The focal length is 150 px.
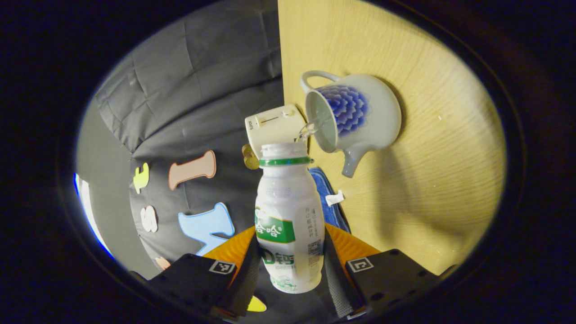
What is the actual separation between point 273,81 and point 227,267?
76.1 cm

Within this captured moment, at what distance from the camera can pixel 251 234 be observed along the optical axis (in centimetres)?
11.0

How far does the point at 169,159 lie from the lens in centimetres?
64.0

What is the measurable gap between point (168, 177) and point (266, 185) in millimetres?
831

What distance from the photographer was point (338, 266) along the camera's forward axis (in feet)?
0.215

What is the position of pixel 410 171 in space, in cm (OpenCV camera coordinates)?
(13.3, 0.8, 11.5)

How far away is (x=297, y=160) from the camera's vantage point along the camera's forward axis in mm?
93

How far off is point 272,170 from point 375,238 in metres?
0.269

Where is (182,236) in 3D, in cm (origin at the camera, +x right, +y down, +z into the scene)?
(-52.8, 40.5, 49.1)

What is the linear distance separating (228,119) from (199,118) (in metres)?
0.176

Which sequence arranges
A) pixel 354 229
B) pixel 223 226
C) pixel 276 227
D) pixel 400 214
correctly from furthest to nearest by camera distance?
pixel 223 226, pixel 354 229, pixel 400 214, pixel 276 227

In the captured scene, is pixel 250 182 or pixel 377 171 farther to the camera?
pixel 250 182

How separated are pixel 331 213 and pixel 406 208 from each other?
25.6 centimetres

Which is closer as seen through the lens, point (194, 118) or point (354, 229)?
point (354, 229)

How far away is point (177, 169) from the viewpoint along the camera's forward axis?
2.023 feet

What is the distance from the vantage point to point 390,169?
0.149 m

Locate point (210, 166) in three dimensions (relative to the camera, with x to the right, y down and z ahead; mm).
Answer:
(-373, 7, 619)

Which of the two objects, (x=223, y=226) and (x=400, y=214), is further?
(x=223, y=226)

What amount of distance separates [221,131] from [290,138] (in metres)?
0.390

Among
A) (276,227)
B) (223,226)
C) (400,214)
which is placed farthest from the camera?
(223,226)

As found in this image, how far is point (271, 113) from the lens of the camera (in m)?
0.404

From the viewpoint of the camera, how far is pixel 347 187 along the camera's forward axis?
0.288 meters

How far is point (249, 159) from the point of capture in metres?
0.505
